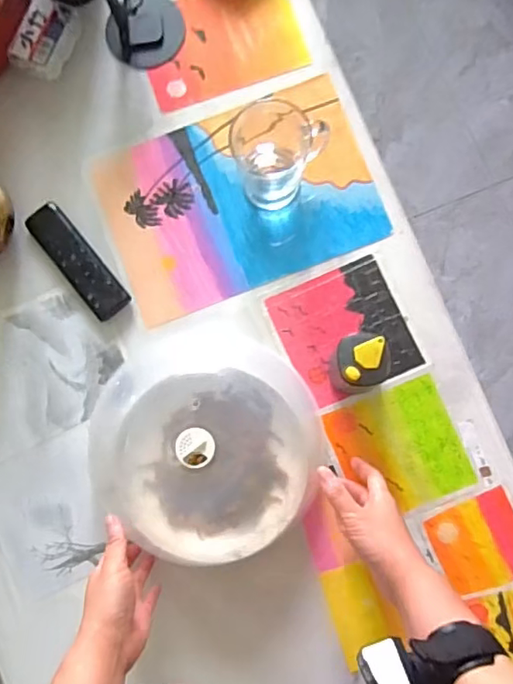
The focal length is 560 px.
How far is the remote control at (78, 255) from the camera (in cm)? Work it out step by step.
Edge pixels: (37, 209), (119, 314)
Physical span across the line of sight ≈ 15.1 cm
Span in the image = √((119 - 37)² + (314 - 209)²) = 133 px
Distance from the camera = focal length · physical span / span in the image = 560 · 15.1 / 133 = 63.6 cm
